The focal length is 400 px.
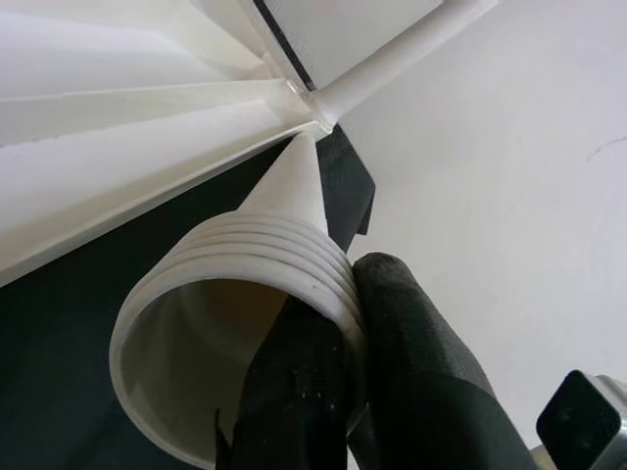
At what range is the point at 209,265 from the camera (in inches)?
2.55

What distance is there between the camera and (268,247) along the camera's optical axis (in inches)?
2.77

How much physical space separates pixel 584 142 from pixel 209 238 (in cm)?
69.5

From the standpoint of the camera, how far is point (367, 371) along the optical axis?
0.219ft

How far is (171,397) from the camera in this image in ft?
0.264

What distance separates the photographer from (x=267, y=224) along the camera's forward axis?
7.8 cm

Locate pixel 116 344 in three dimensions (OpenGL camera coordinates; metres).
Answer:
(-0.035, -0.019, -0.069)

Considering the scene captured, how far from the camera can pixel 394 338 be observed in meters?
0.063

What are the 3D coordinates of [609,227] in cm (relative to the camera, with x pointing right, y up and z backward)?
(47.5, 1.4, -64.3)

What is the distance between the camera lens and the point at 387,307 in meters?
0.069

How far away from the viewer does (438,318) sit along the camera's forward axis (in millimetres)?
68

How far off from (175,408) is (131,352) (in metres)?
0.016

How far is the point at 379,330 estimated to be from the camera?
2.60 inches

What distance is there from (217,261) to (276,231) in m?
0.014

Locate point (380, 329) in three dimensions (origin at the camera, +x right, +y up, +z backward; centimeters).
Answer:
(1.1, -1.6, -6.6)
